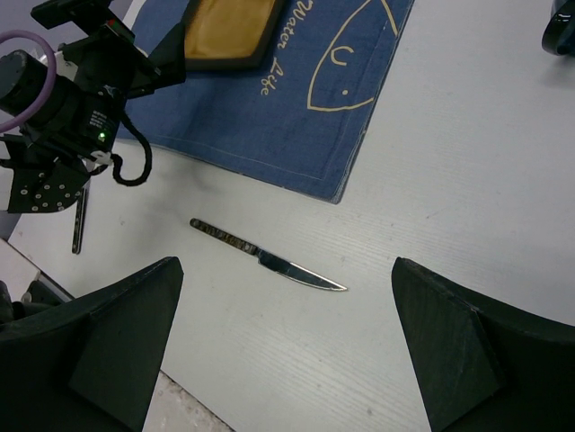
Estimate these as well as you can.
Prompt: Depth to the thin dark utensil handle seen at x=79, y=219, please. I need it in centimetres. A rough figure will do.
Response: 59

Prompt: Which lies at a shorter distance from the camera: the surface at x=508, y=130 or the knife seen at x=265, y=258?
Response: surface at x=508, y=130

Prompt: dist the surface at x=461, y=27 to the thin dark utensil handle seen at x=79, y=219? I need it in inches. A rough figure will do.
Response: 24

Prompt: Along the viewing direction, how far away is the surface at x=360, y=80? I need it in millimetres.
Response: 432

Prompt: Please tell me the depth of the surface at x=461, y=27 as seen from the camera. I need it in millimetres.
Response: 400

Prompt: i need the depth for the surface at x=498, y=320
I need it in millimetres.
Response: 77

